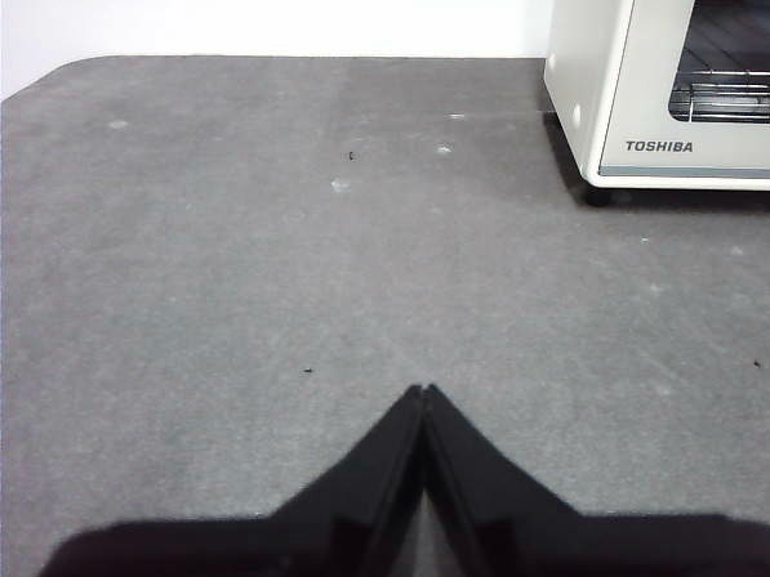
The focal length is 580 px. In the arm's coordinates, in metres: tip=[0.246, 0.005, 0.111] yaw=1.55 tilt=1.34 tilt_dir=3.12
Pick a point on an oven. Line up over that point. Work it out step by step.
Oven: pixel (684, 93)
Going straight down, the gripper lands: below the image
Offset right in the image: about 0.154 m
Offset up in the image: about 0.264 m
Image right, in the arm's axes = (cos(yaw), sin(yaw)) = (cos(1.55), sin(1.55)) = (0.021, 1.000)
Image up, in the arm's axes = (-sin(yaw), cos(yaw)) = (-1.000, 0.021)
Move = offset right * image right + offset up * image up = 0.154 * (0.021, 1.000) + 0.264 * (-1.000, 0.021) = (-0.261, 0.160) m
Target = tip + move = (0.246, 0.005) + (-0.261, 0.160) = (-0.015, 0.165) m
Length of the move = sqrt((-0.261)^2 + 0.160^2) = 0.306 m
Lined up before moving (within 0.02 m)? 0.306 >= 0.02, so no
